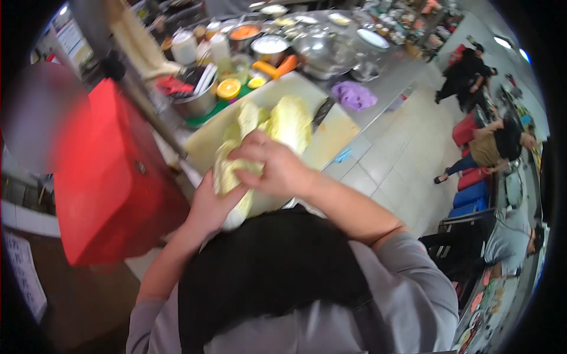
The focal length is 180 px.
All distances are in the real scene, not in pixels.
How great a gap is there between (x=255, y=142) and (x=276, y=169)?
5.9 cm

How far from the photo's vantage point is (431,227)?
4.395 feet

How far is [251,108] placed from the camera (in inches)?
18.31

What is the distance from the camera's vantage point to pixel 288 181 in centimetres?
27.5

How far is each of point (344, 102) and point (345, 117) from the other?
63 millimetres

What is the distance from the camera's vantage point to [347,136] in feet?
2.012

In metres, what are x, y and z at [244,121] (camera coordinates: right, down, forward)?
(-0.082, -0.153, 0.443)

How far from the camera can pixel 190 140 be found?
19.98 inches

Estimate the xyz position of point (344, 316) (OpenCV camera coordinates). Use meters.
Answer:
(0.068, 0.136, 0.136)

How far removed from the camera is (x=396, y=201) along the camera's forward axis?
137.7 cm

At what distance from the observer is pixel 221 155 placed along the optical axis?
1.037ft

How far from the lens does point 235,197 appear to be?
30.9cm

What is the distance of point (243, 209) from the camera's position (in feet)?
1.117

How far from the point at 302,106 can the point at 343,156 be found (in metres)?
0.740

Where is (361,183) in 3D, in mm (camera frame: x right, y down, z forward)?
(706, 17, 1392)
